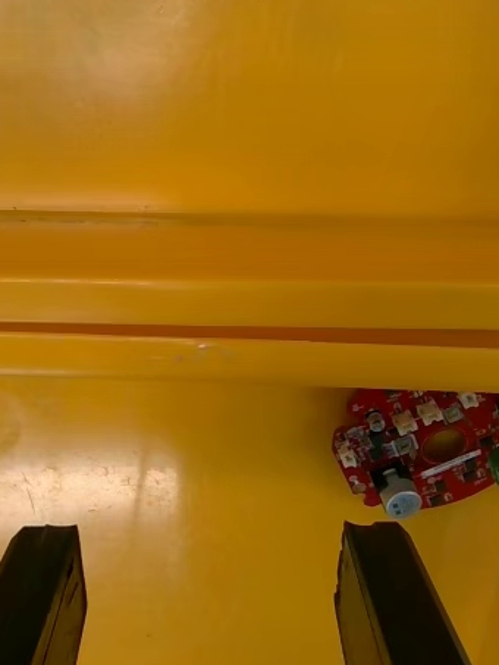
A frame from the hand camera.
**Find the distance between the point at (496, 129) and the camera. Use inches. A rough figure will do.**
9

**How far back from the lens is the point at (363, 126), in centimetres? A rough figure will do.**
21

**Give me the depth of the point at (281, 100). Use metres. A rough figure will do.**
0.21

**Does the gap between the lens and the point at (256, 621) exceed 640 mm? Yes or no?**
no

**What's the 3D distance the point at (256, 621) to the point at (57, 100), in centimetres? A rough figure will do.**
27

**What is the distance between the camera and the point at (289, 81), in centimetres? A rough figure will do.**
21

